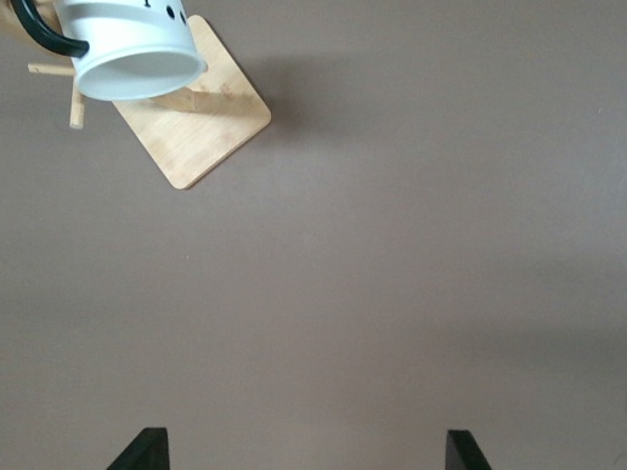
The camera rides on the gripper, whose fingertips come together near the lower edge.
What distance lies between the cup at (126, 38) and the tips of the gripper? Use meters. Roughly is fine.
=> Close to 0.30m.
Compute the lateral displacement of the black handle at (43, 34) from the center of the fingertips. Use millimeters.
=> 176mm left, roughly.
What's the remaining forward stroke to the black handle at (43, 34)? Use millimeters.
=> Approx. 150mm.
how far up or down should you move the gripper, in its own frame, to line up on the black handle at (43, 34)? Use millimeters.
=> The gripper should go 204mm up.
